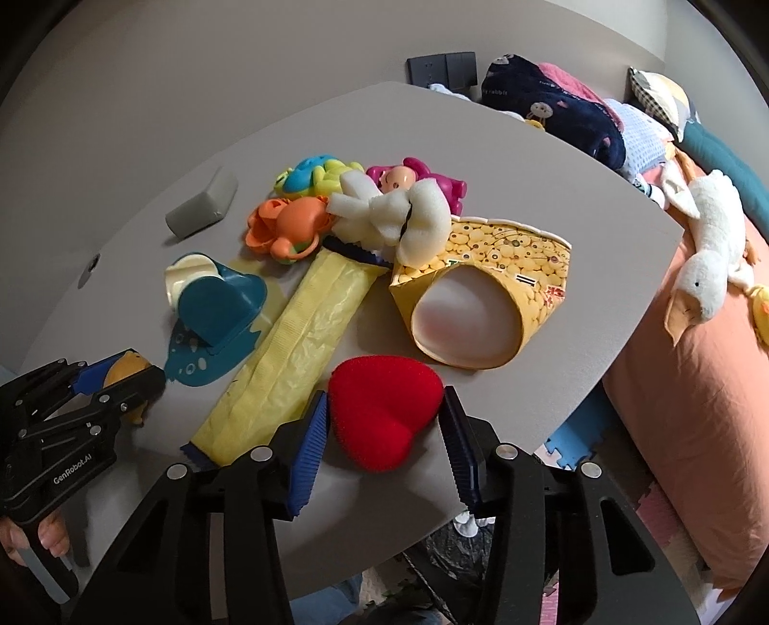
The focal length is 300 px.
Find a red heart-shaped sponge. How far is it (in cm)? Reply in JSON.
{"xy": [383, 400], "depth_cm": 10.6}
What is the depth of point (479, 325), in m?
0.115
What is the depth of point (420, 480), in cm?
11.5
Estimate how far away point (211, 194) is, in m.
0.212
